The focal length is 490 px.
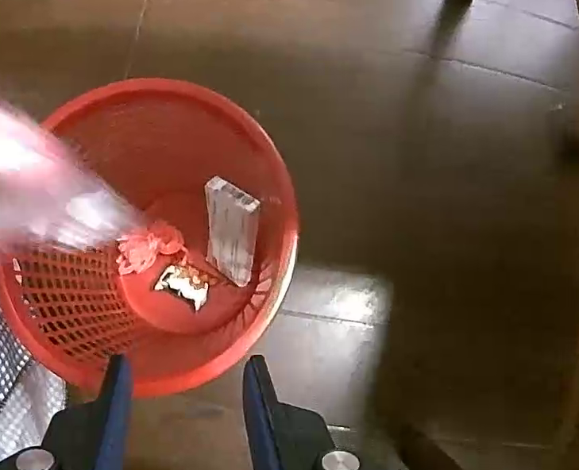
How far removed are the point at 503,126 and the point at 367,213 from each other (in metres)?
0.195

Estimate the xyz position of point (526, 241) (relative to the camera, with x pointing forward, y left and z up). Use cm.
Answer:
(48.6, -25.9, -0.5)

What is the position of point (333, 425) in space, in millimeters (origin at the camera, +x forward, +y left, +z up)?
(454, -48, -184)

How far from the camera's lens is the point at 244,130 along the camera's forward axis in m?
0.310

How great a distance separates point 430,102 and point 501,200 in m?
0.129

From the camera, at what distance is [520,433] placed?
45.5 centimetres

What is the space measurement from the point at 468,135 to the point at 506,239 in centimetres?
11.6

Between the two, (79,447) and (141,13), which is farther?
(141,13)

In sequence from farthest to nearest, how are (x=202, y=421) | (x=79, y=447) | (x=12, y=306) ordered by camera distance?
(x=202, y=421) → (x=12, y=306) → (x=79, y=447)

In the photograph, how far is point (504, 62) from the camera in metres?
0.519

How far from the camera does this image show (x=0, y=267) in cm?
29.1

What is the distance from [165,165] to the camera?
1.345 feet

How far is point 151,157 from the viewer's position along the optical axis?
39.4 centimetres

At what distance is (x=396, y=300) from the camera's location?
47.5 cm

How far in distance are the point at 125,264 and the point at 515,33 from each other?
1.743 ft

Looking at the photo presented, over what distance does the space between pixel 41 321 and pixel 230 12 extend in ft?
1.311

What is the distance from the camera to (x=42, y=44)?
0.516m

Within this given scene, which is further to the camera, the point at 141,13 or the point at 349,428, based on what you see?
the point at 141,13

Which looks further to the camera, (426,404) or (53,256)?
(426,404)

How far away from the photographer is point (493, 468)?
17.67 inches

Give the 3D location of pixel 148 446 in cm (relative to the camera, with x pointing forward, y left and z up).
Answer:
(44.4, 13.5, -21.4)

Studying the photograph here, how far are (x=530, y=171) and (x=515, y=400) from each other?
243 mm

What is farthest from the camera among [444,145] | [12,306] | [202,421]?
[444,145]
